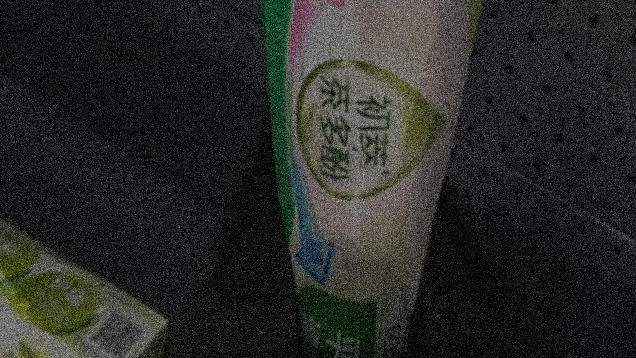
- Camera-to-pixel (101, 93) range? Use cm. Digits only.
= 37.8
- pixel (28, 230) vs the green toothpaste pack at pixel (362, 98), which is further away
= pixel (28, 230)
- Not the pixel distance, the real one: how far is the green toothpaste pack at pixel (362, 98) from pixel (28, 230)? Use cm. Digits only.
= 28.3
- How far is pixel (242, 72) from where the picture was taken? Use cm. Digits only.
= 44.1
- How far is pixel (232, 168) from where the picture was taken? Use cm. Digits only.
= 36.9
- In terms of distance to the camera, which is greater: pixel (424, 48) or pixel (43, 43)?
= pixel (43, 43)
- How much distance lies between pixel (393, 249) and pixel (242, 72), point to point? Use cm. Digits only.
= 39.1
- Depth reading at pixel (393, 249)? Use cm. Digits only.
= 6.8
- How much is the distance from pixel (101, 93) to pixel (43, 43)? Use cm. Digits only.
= 6.7
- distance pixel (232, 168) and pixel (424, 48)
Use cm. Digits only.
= 32.1
